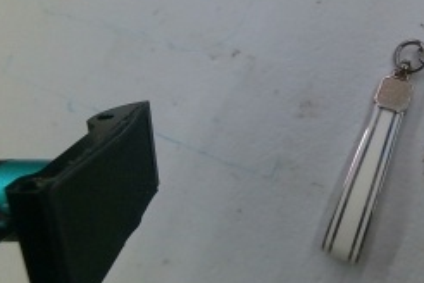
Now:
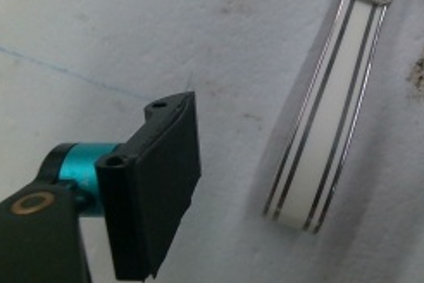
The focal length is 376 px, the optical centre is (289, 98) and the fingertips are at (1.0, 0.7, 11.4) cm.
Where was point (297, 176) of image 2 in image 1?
[344, 221]
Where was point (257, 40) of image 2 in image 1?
[321, 134]
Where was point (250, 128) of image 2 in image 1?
[316, 192]
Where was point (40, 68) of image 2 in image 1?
[190, 151]
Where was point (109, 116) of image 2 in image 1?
[229, 182]
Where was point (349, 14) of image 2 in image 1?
[378, 118]
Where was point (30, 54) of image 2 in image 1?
[185, 143]
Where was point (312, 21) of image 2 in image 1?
[357, 121]
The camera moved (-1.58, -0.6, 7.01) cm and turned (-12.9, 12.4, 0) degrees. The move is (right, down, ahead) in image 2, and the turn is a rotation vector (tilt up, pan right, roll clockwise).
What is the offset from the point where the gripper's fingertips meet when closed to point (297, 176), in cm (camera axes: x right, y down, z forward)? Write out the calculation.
Match in image 1: (344, 221)
Lens distortion: small
Corrected for the turn = (344, 221) rotated by (12.9, -12.4, 0) degrees = (261, 131)
Parallax in y = 131 - 176 = -45 px
Pixels from centre = 131 - 98 = 33 px
Depth = (focal length × move down - pixels from centre × move ahead) / parallax = (376 × (-0.6) - 33 × 7.01) / (-45) = (-225.6 - 231.33) / (-45) = -456.93 / (-45) = 10.2 cm
Right of the camera = (x - centre x) × depth / focal length = (297 - 289) × 10.2 / 376 = 0.2 cm
Down from the camera = (y - centre y) × depth / focal length = (176 - 98) × 10.2 / 376 = 2.1 cm
Offset = (right, down, depth) - fingertips = (0.2, 2.1, 10.2) - (1.0, 0.7, 11.4) = (-0.8, 1.4, -1.2) cm
Between the fingers? yes
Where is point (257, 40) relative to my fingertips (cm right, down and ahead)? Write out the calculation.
Match in image 1: (321, 134)
Lens distortion: small
Corrected for the turn = (321, 134) rotated by (12.9, -12.4, 0) degrees = (239, 49)
Parallax in x = 239 - 257 = -18 px
Pixels from centre = 239 - 289 = -50 px
Depth = (focal length × move right - pixels from centre × move ahead) / parallax = (376 × (-1.58) - (-50) × 7.01) / (-18) = (-594.08 - (-350.5)) / (-18) = -243.58 / (-18) = 13.5 cm
Right of the camera = (x - centre x) × depth / focal length = (257 - 289) × 13.5 / 376 = -1.1 cm
Down from the camera = (y - centre y) × depth / focal length = (40 - 98) × 13.5 / 376 = -2.1 cm
Offset = (right, down, depth) - fingertips = (-1.1, -2.1, 13.5) - (1.0, 0.7, 11.4) = (-2.1, -2.8, 2.1) cm
Between the fingers? no
